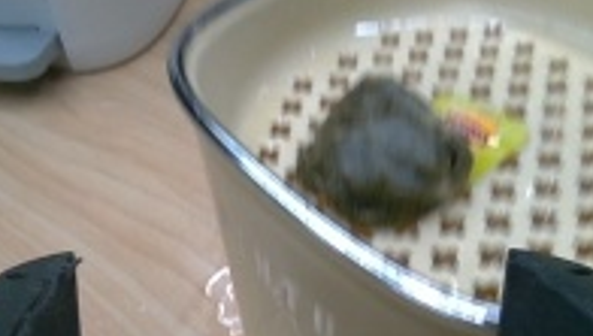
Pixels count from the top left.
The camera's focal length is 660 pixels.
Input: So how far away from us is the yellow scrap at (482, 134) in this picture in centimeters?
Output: 19.0
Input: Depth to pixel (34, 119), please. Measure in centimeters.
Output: 36.6
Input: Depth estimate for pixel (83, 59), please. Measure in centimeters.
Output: 38.9
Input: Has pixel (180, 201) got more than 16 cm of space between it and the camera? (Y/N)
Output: Y
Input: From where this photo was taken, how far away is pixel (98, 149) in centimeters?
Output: 34.7
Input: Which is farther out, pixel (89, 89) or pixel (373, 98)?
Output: pixel (89, 89)
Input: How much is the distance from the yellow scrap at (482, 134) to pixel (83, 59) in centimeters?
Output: 27.2
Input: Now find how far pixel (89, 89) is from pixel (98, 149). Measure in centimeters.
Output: 5.6
